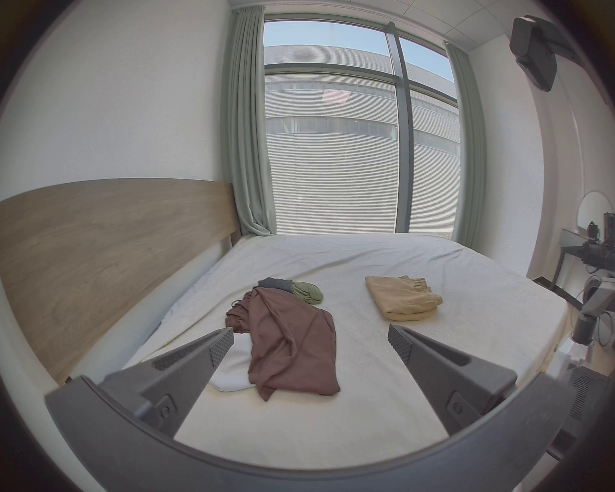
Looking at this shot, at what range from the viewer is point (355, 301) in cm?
58.3

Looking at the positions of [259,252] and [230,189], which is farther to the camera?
[230,189]

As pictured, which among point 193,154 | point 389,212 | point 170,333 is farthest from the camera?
point 389,212

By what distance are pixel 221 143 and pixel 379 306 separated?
153.6 centimetres

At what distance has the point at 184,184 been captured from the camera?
0.67 meters

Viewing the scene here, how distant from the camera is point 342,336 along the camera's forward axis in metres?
0.44

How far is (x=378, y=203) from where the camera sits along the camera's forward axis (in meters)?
1.58

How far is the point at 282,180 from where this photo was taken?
4.715 ft

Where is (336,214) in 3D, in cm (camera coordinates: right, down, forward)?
(27.8, -30.5, 158.1)

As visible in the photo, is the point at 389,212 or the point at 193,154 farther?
the point at 389,212

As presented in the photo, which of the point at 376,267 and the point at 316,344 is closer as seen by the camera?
the point at 316,344

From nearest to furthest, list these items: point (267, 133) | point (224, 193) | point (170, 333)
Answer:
point (170, 333), point (224, 193), point (267, 133)

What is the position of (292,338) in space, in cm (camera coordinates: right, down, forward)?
(-3.8, 22.8, 37.9)

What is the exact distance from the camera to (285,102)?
121.5 cm

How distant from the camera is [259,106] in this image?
3.497 feet

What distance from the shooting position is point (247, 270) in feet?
2.67

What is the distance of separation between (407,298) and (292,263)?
58.0cm

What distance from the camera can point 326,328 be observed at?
0.45m

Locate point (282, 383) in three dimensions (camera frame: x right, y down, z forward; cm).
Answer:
(-5.1, 27.9, 27.6)

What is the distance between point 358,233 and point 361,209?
0.816ft

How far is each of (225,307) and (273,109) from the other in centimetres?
161.3

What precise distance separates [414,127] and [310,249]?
1.60 m

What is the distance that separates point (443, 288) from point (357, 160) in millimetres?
1317
